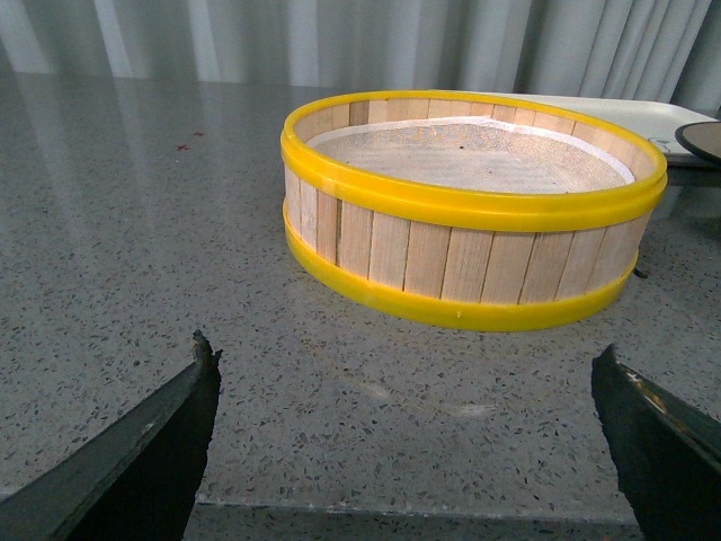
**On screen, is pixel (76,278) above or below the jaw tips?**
Above.

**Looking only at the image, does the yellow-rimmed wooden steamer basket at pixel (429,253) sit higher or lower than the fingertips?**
Higher.

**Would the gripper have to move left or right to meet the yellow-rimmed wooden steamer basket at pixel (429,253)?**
Right.

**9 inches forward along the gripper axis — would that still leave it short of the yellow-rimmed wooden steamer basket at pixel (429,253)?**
No.

